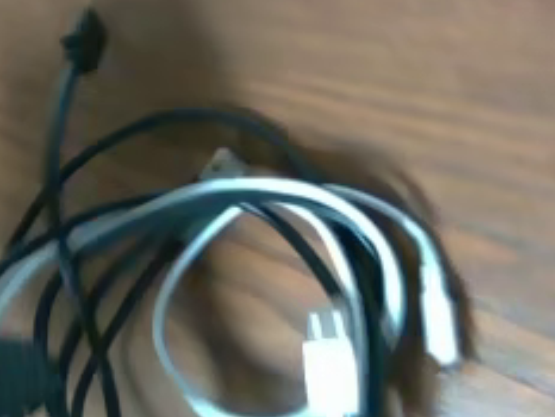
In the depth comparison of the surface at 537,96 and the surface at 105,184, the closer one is the surface at 537,96.
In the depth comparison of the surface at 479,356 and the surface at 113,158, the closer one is the surface at 479,356.
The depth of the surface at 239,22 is 10.4 inches.
